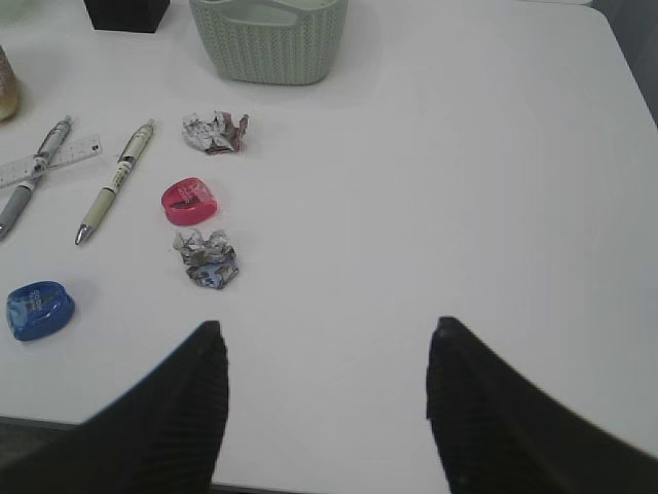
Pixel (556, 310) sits 376 millimeters from the camera.
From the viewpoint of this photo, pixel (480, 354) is 97 millimeters away.
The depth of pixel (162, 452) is 76 millimeters.
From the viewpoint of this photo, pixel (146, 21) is 576 millimeters away.
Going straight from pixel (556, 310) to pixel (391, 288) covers 122 millimeters.
